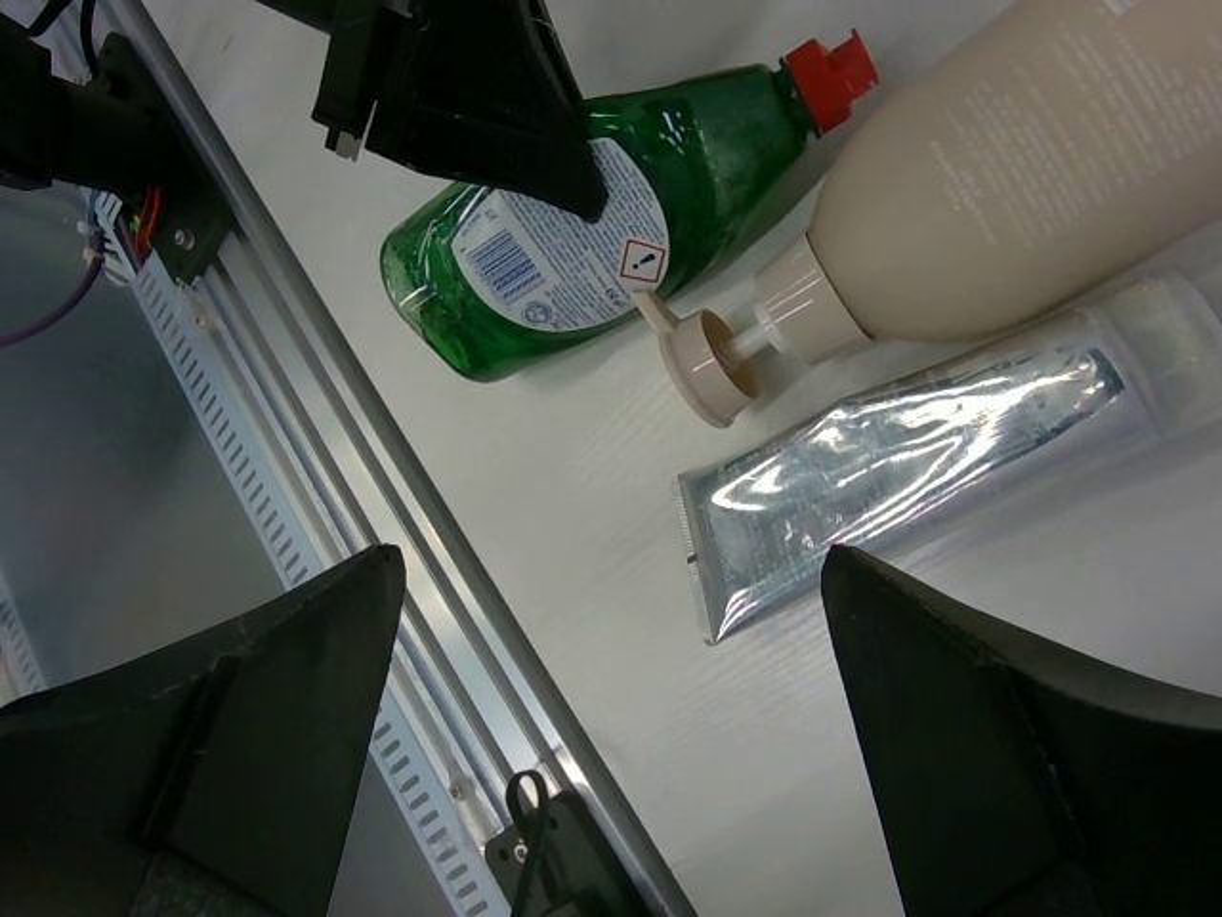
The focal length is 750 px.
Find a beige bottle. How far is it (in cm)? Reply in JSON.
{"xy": [1054, 153], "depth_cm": 21.0}
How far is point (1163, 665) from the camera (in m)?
0.250
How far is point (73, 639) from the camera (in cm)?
61.7
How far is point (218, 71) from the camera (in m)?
0.493
